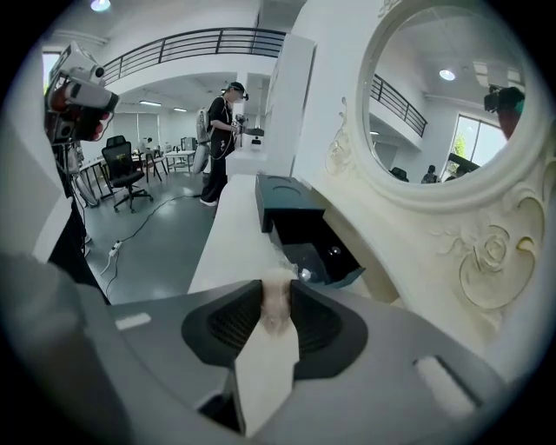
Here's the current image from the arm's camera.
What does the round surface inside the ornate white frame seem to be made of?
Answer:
It seems to be made of mirrored glass.
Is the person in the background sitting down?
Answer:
No, they are standing.
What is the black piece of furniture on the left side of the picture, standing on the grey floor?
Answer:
An office chair
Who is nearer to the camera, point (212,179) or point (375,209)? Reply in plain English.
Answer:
Point (375,209), I think.
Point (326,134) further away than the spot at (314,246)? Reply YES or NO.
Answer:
YES
